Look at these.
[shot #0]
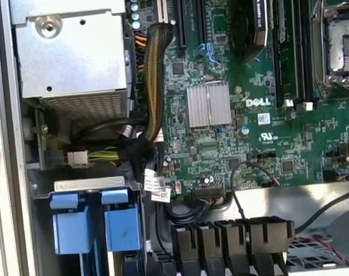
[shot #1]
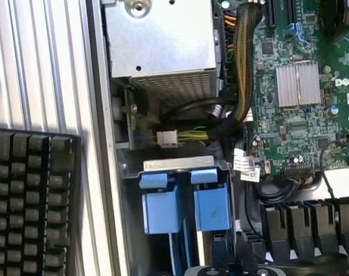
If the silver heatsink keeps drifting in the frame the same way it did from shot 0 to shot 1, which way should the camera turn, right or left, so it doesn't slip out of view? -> Right.
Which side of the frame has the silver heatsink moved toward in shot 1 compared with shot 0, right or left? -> Right.
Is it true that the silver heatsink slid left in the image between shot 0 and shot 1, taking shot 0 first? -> No.
